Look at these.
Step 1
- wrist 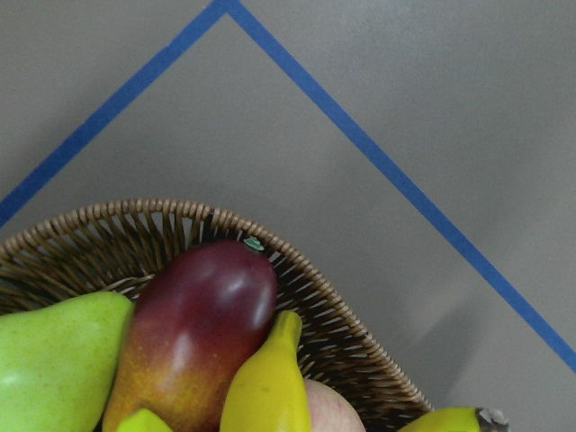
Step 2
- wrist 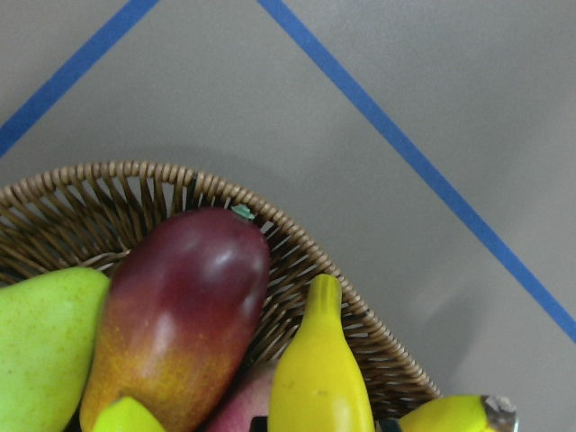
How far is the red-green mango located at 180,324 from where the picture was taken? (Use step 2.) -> The red-green mango located at 180,324 sits about 0.160 metres away.
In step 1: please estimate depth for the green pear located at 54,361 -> 0.174 metres.
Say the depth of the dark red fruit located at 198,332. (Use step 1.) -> The camera is 0.181 metres from the dark red fruit located at 198,332.
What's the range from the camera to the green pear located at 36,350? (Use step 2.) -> It's 0.156 metres away.
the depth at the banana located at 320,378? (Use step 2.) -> Somewhere near 0.125 metres.
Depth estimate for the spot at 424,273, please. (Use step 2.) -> Approximately 0.251 metres.
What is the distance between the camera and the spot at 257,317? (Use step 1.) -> The depth is 0.191 metres.
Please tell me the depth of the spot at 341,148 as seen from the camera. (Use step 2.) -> About 0.236 metres from the camera.
